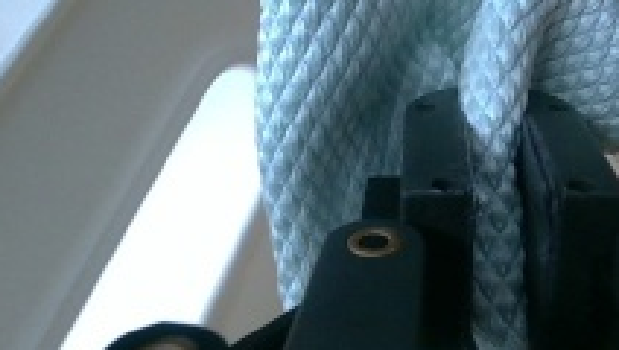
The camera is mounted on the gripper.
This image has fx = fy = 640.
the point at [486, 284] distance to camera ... 3.3in
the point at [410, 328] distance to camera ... 2.3in
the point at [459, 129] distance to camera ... 3.5in
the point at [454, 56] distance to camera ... 4.2in
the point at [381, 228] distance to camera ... 2.9in
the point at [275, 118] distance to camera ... 3.8in
